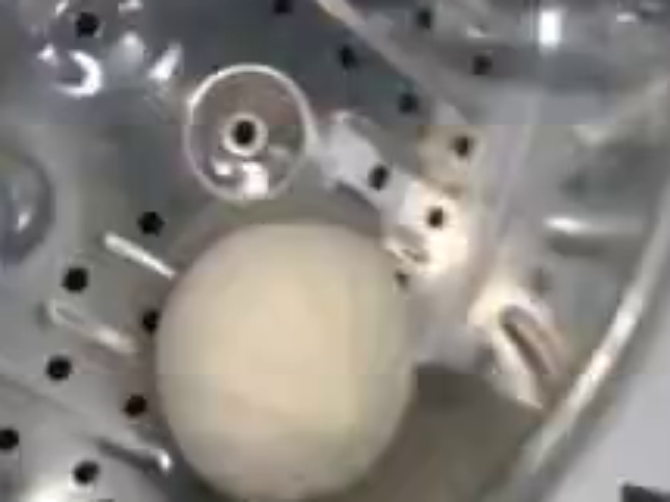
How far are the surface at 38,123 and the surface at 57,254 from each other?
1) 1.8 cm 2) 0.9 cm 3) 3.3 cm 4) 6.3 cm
3
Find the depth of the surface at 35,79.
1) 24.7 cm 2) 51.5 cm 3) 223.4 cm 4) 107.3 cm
1
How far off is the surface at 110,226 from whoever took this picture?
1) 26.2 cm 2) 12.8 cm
1
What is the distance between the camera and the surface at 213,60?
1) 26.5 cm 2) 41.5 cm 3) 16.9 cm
1
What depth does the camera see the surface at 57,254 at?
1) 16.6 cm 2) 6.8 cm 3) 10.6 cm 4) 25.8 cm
4
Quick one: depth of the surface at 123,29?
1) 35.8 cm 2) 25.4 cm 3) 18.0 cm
2
